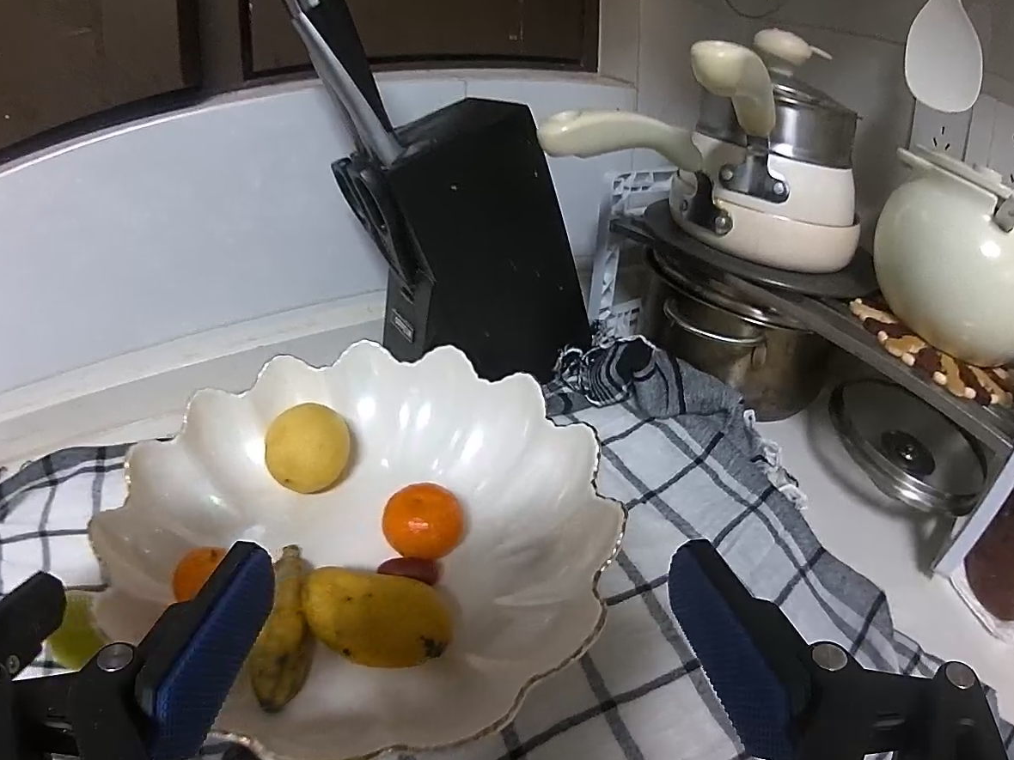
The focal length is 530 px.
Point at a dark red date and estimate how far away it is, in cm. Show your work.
Location: (410, 568)
Opposite edges: (382, 563), (440, 574)
Apparent span = √((440 - 382)² + (574 - 563)²) = 59 px
Physical span ≈ 3.2 cm
Depth = focal length × physical span / apparent span = 530 × 3.2 / 59 = 28.7 cm
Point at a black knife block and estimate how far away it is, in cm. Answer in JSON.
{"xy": [473, 236], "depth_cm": 34.0}
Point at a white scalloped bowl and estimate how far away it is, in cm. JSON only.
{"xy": [550, 494], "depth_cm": 30.6}
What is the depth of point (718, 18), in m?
0.397
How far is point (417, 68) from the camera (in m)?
0.426
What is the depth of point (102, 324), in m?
0.370
